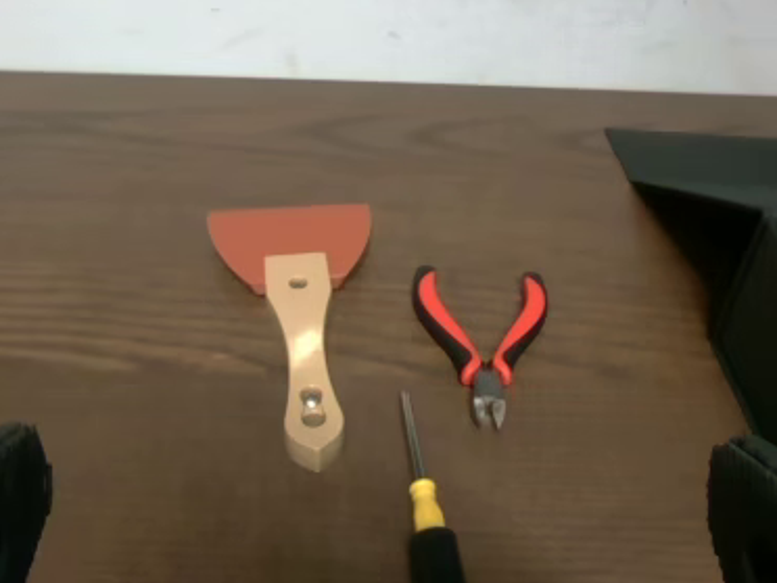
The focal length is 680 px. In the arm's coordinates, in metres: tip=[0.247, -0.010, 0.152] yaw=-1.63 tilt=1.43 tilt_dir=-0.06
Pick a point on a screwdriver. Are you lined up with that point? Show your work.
Screwdriver: at (435, 561)
Spot straight below the gripper: below the picture
Error right in the picture ≈ 0.025 m
Error up in the picture ≈ 0.072 m
Picture right, in the arm's axes = (cos(yaw), sin(yaw)) = (cos(-1.63), sin(-1.63)) = (-0.059, -0.998)
Picture up, in the arm's axes = (-sin(yaw), cos(yaw)) = (0.998, -0.059)
Move = error right × picture right + error up × picture up = 0.025 × (-0.059, -0.998) + 0.072 × (0.998, -0.059) = (0.070, -0.029) m
New position = tip + move = (0.247, -0.010) + (0.070, -0.029) = (0.317, -0.039) m
Distance to move = √(0.070² + (-0.029)²) = 0.076 m
Lined up (within 0.02 m)? 0.076 ≥ 0.02, so no
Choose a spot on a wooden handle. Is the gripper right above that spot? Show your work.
Wooden handle: at (297, 270)
Spot straight below the gripper: below the picture
Error right in the picture ≈ -0.041 m
Error up in the picture ≈ 0.230 m
Picture right, in the arm's axes = (cos(yaw), sin(yaw)) = (cos(-1.63), sin(-1.63)) = (-0.059, -0.998)
Picture up, in the arm's axes = (-sin(yaw), cos(yaw)) = (0.998, -0.059)
Move = error right × picture right + error up × picture up = -0.041 × (-0.059, -0.998) + 0.230 × (0.998, -0.059) = (0.232, 0.027) m
New position = tip + move = (0.247, -0.010) + (0.232, 0.027) = (0.479, 0.017) m
Distance to move = √(0.232² + 0.027²) = 0.234 m
Lined up (within 0.02 m)? 0.234 ≥ 0.02, so no
